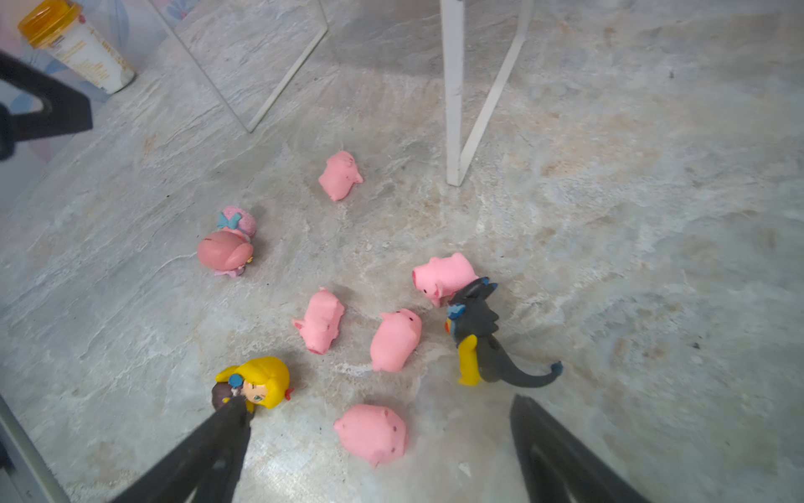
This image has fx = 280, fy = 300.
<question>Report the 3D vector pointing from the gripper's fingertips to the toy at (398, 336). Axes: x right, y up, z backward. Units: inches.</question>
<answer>(0.4, -0.3, -4.3)</answer>
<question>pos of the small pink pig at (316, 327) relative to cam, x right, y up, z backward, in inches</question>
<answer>(-2.0, -2.1, -8.5)</answer>
